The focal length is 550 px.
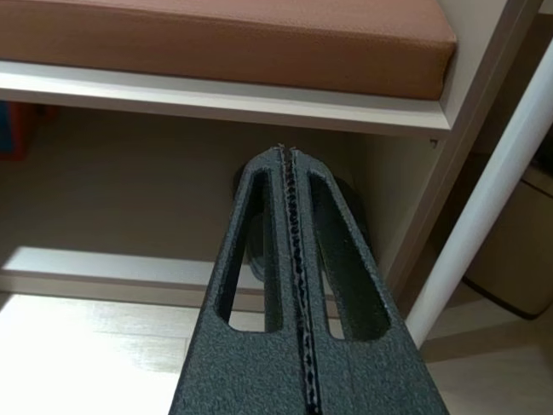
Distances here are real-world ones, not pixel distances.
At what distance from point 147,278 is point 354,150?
50.4cm

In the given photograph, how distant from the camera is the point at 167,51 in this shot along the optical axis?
67.1 centimetres

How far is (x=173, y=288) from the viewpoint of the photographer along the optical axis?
931 mm

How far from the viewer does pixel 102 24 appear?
0.643 m

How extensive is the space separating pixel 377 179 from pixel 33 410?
0.670m

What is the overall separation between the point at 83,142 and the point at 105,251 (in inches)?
11.29

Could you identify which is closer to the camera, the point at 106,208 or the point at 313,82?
the point at 313,82

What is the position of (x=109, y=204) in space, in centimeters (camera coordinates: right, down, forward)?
(-31.7, -0.7, 101.8)

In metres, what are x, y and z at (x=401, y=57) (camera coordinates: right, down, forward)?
(0.153, -0.186, 0.691)

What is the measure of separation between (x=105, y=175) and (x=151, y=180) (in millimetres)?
91

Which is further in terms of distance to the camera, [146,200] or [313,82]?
[146,200]

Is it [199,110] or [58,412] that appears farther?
[58,412]

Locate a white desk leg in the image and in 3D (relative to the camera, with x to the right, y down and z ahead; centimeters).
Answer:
(523, 119), at (26.0, -9.4, 60.2)

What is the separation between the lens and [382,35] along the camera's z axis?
2.213 feet

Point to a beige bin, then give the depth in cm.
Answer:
[552,221], 91.5 cm

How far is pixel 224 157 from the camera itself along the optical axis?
1.139m

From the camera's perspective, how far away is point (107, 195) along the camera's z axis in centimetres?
103.0

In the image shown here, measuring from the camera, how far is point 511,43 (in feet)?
2.023

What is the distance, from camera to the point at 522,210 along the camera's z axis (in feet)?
3.082
